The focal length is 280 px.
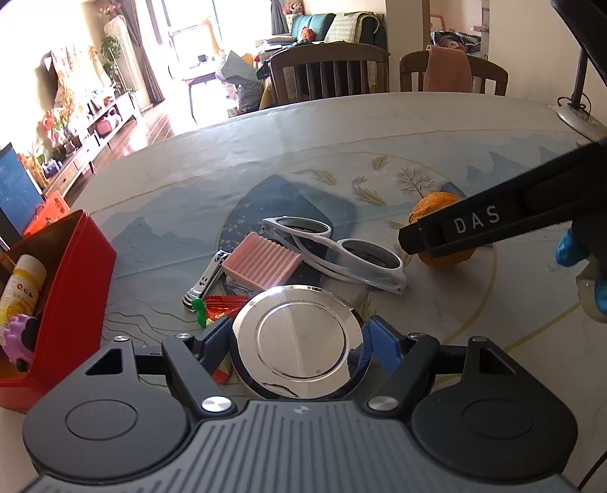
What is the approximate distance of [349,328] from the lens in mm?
141

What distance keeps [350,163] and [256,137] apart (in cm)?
15.7

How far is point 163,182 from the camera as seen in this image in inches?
13.59

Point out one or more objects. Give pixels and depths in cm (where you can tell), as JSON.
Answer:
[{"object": "round shiny metal tin", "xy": [300, 343], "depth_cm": 13.7}, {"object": "open red box", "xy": [72, 281], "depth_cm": 17.7}, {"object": "yellow-labelled bottle", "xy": [21, 284]}, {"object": "purple toy", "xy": [19, 338]}, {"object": "pink ridged block", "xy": [262, 264], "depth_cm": 19.4}, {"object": "nail clipper", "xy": [203, 281], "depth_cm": 21.2}]

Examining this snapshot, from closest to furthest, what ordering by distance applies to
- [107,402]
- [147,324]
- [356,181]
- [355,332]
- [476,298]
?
[107,402] < [355,332] < [476,298] < [147,324] < [356,181]

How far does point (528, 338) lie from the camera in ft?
0.477

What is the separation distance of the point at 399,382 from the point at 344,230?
178 millimetres

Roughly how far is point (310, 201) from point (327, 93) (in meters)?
0.968

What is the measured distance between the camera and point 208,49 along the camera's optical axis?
3461 mm

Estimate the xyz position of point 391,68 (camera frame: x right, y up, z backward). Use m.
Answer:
(0.649, 1.319, -1.637)

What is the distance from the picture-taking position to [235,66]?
1916 mm

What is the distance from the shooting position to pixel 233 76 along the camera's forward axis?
6.325 feet

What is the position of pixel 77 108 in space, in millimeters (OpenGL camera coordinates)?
(-2531, 1648, -2152)

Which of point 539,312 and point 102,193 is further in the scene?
point 102,193

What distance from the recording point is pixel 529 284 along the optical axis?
0.172 meters

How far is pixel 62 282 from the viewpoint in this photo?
0.533ft

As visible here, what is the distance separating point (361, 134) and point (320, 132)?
0.186 ft

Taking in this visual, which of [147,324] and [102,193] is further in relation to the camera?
[102,193]
